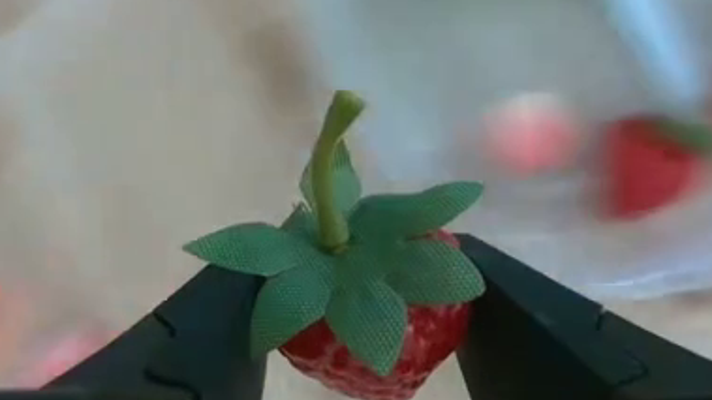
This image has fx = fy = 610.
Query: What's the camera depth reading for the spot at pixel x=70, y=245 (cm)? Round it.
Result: 23 cm
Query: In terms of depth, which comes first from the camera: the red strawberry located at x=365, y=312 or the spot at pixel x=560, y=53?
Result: the red strawberry located at x=365, y=312
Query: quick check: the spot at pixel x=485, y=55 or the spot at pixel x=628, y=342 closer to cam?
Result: the spot at pixel x=628, y=342
